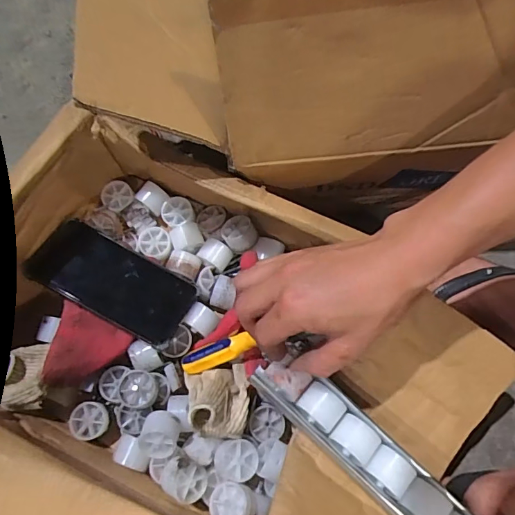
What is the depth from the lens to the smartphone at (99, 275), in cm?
44.4
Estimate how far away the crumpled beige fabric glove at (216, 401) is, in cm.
40.9
